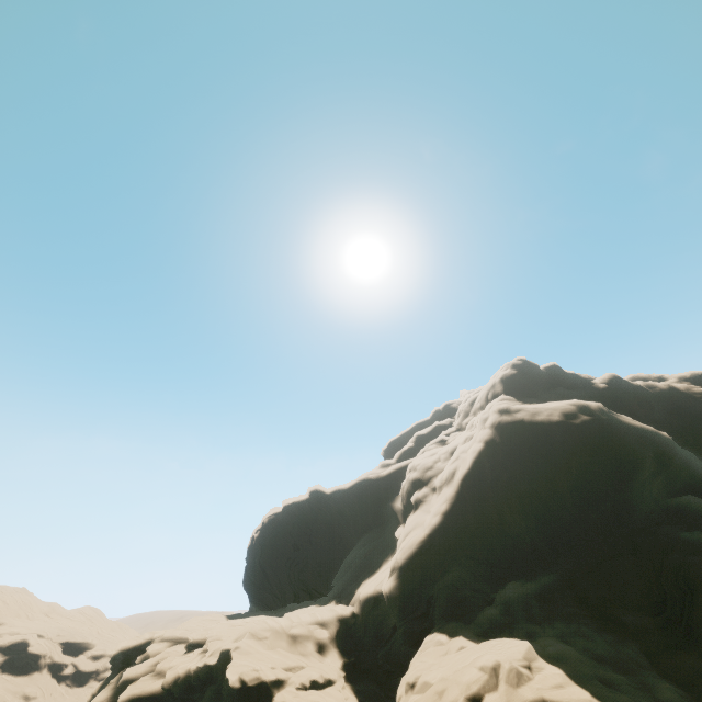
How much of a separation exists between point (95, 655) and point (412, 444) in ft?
246

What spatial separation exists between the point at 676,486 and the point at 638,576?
10.1 metres

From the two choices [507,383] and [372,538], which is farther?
[507,383]

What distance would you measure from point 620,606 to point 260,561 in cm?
3768

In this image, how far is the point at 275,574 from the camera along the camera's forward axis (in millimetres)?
42188

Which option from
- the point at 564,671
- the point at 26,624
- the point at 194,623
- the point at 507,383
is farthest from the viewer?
the point at 26,624

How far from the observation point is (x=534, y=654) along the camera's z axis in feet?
50.3

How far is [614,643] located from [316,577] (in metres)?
30.1

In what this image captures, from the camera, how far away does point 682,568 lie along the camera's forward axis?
64.9ft

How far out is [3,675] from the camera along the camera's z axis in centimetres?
5547

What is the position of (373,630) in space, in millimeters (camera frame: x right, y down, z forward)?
(1517, 18839, 23688)

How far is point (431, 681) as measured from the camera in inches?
622

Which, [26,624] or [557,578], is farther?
[26,624]

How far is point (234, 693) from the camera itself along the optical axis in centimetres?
1617

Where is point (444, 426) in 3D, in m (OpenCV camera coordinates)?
(13.19, 10.57, 49.38)

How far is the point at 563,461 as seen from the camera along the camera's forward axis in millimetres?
25984

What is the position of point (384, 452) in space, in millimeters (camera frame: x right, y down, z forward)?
(6308, 19132, 66188)

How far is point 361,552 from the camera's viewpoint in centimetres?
3344

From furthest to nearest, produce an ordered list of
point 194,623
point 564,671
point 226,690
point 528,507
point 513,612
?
point 194,623
point 528,507
point 513,612
point 226,690
point 564,671

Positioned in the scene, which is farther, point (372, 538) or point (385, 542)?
point (372, 538)

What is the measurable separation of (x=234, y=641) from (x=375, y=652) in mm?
9073

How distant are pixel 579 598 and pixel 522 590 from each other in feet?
9.96

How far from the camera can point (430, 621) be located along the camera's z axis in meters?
21.3
